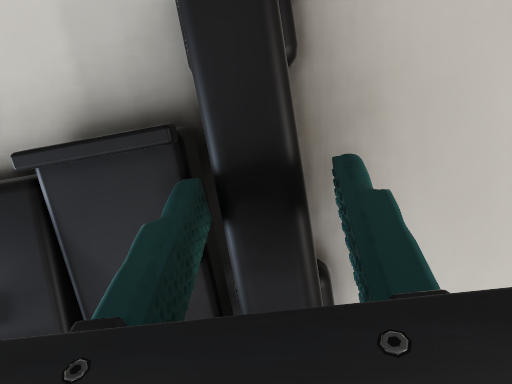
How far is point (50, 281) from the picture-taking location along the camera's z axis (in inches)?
6.94

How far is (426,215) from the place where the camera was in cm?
18.2

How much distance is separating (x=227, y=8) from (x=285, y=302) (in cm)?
11.3

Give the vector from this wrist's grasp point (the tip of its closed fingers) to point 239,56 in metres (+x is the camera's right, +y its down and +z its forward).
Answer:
(-0.011, -0.046, -0.017)

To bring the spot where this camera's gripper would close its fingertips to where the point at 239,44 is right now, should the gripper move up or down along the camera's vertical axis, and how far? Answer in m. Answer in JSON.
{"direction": "up", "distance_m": 0.050}

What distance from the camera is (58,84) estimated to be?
0.607ft

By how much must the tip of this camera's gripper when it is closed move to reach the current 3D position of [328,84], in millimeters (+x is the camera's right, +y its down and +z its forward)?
(27, -47, 19)

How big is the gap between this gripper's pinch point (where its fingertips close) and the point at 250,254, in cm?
2.7

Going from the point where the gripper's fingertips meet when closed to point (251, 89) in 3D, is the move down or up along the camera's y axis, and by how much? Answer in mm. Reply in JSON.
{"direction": "up", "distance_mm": 35}

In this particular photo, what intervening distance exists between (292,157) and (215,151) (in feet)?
0.096

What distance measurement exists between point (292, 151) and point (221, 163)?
2.7 cm

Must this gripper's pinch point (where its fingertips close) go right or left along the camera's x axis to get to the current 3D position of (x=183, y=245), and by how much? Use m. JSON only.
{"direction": "left", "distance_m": 0.028}

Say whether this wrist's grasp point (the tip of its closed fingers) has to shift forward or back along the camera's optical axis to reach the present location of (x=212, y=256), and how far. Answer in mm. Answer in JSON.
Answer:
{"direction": "forward", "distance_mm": 27}

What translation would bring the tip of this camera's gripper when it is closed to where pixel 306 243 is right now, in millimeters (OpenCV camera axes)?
(15, 22, 1)

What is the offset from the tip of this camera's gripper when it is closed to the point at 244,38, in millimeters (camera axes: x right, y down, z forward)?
(-9, -52, -19)

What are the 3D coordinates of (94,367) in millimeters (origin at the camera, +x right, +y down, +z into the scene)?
(-26, 29, 63)

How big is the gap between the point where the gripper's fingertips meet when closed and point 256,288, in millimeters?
41

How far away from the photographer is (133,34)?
175mm

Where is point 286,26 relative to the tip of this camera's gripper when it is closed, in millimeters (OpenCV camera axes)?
(7, -62, -5)

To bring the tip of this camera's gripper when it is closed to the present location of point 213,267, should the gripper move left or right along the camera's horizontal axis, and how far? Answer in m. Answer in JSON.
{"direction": "left", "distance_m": 0.025}
